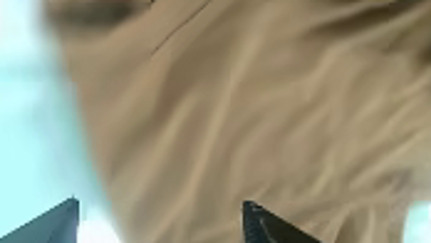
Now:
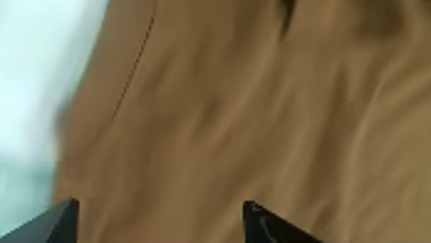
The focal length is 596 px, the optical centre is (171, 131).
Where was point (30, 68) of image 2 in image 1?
out of view
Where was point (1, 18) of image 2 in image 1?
out of view
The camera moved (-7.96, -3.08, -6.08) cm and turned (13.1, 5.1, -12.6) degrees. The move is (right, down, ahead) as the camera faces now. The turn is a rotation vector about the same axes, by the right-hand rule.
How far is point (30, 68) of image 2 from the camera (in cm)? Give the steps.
Match in image 1: out of view, so can't triangulate
Estimated depth ≈ 27.4 cm
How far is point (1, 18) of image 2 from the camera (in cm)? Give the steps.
Match in image 1: out of view, so can't triangulate
Estimated depth ≈ 26.0 cm
